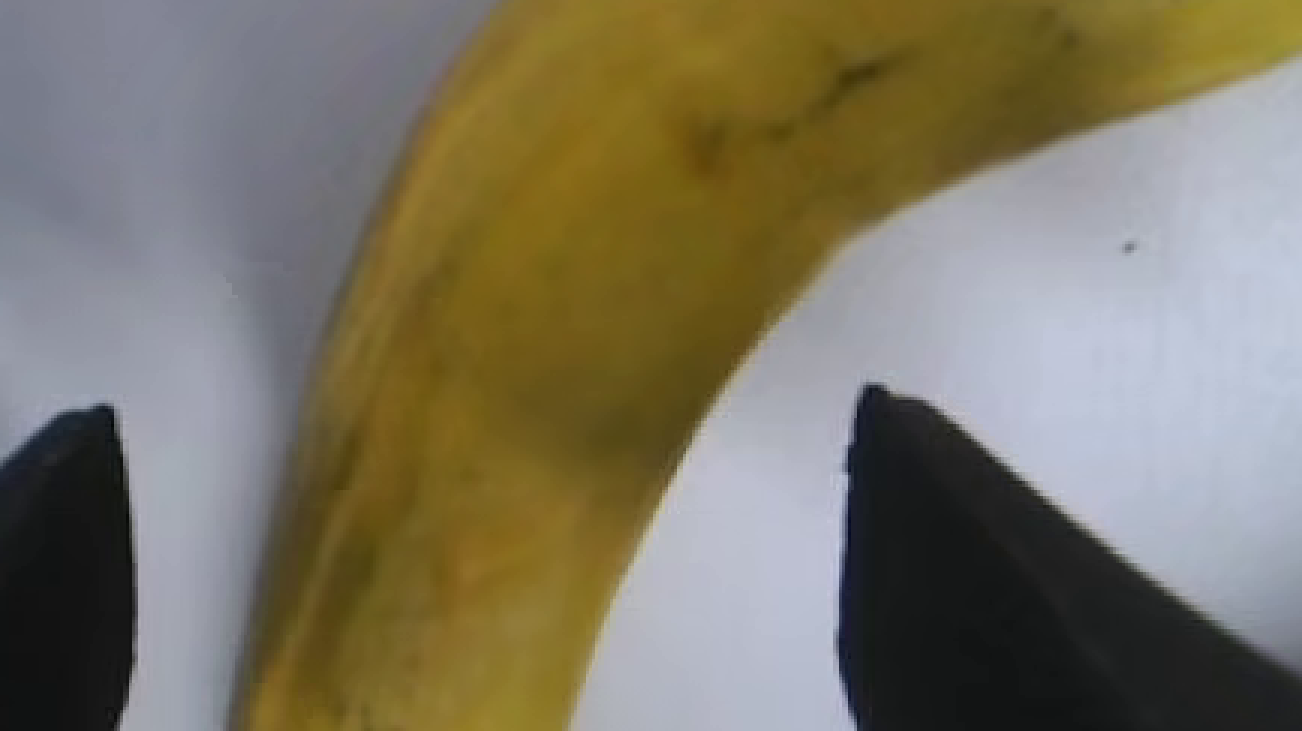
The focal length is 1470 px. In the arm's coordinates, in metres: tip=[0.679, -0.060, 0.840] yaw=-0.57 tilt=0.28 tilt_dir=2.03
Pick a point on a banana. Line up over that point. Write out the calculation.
Banana: pixel (732, 194)
Spot straight below the gripper: (484, 502)
Error right in the image ≈ 0.019 m
Error up in the image ≈ 0.028 m
Image right, in the arm's axes = (cos(yaw), sin(yaw)) = (cos(-0.57), sin(-0.57)) = (0.842, -0.540)
Image up, in the arm's axes = (-sin(yaw), cos(yaw)) = (0.540, 0.842)
Move = error right · image right + error up · image up = 0.019 · (0.842, -0.540) + 0.028 · (0.540, 0.842) = (0.031, 0.013) m
Target = tip + move = (0.679, -0.060) + (0.031, 0.013) = (0.710, -0.047) m
Distance to move = √(0.031² + 0.013²) = 0.034 m
Lined up before moving (within 0.02 m)? 0.034 ≥ 0.02, so no
